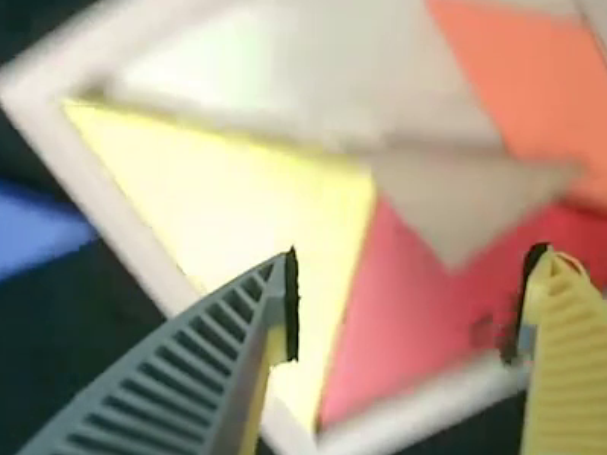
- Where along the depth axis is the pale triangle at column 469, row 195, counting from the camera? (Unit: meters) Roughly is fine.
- 0.14 meters
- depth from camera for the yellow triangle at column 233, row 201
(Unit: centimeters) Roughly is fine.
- 15 centimeters
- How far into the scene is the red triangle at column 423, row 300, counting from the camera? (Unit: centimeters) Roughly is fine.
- 15 centimeters
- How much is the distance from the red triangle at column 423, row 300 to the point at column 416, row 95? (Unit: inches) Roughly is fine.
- 2 inches
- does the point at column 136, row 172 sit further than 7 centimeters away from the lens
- yep
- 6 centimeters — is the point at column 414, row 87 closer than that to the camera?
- nope
